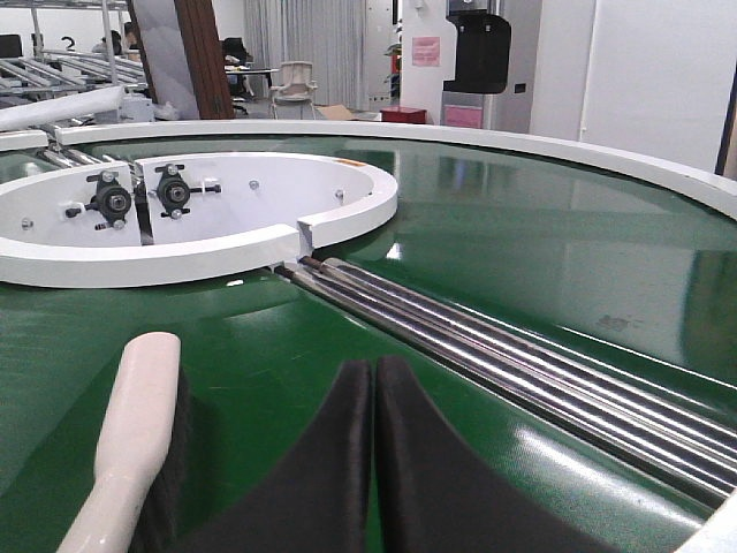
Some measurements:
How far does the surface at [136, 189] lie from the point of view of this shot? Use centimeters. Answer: 107 cm.
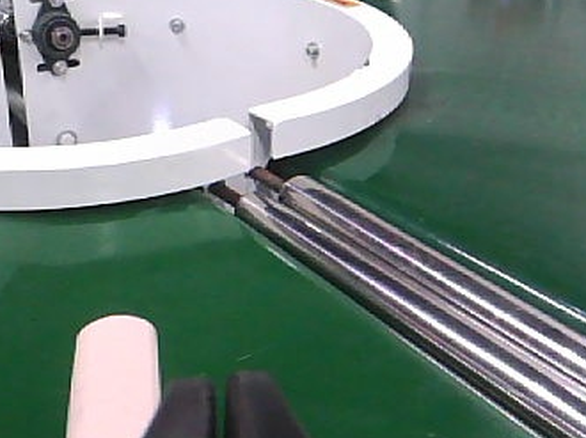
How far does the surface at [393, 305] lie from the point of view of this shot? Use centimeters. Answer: 54 cm.
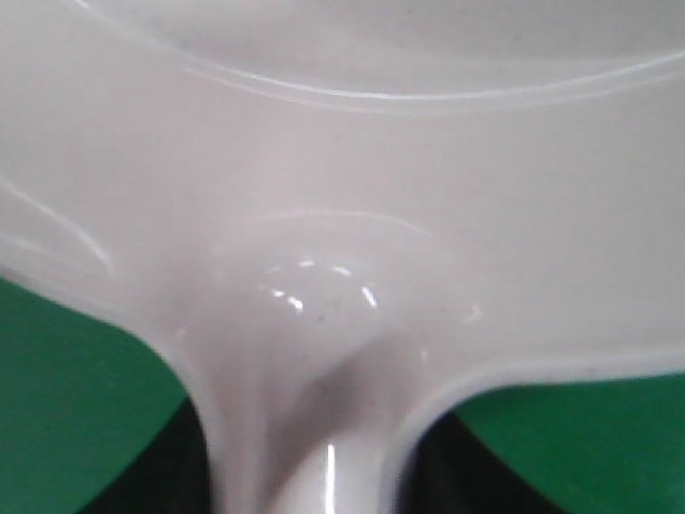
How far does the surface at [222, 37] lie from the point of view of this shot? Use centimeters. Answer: 12 cm.
